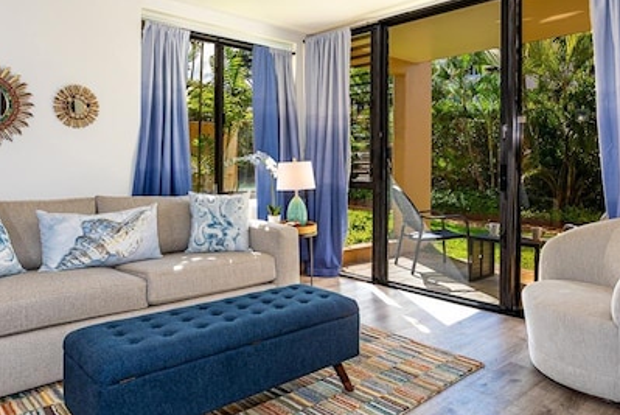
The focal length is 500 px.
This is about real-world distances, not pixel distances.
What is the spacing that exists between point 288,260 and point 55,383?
1635mm

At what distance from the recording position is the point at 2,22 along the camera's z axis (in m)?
3.31

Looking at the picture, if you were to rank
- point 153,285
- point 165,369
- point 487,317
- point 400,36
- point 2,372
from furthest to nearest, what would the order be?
point 400,36 > point 487,317 > point 153,285 > point 2,372 > point 165,369

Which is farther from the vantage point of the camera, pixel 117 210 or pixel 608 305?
pixel 117 210

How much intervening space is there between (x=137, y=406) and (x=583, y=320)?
204cm

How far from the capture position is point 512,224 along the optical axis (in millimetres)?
3721

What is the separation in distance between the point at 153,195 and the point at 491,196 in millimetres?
2725

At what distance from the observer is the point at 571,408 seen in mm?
2382

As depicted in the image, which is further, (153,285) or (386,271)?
(386,271)

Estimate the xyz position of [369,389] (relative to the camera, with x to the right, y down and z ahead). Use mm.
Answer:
(295, 904, 2546)

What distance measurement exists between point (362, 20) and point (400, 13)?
444mm

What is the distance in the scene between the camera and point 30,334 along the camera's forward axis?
2.49 metres

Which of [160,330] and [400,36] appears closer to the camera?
[160,330]

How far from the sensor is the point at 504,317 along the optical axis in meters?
3.72

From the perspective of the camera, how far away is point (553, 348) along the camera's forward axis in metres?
2.58

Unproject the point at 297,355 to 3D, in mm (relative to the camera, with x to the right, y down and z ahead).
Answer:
(-57, 656, 2270)

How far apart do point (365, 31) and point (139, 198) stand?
265 cm

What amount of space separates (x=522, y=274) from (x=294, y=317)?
7.59ft

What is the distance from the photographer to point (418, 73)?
4495mm

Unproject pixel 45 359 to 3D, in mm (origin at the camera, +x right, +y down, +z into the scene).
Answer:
(-1318, 753, 2528)

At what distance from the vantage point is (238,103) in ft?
16.1

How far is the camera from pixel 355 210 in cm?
501

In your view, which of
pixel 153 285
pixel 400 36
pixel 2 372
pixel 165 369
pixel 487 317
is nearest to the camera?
pixel 165 369
